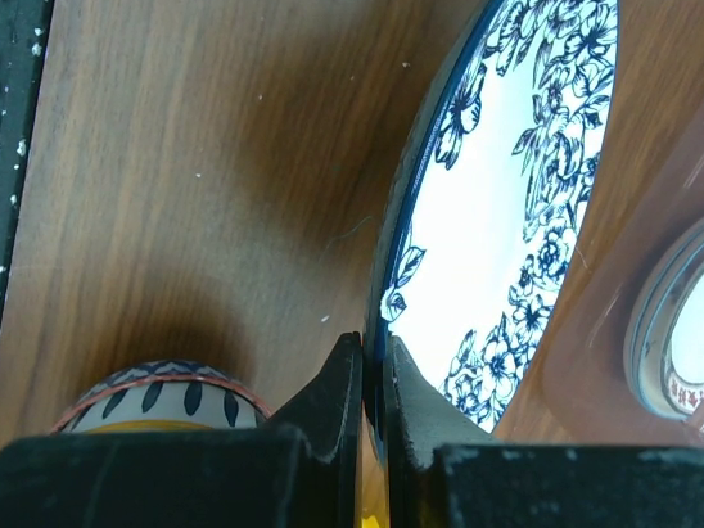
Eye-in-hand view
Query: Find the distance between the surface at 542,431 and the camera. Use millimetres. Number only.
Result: 419
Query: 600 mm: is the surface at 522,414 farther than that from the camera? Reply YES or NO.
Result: NO
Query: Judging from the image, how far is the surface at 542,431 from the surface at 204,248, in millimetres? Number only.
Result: 321
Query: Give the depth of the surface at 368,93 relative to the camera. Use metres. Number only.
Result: 0.268
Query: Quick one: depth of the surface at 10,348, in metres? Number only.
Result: 0.255
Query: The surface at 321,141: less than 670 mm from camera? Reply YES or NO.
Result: YES
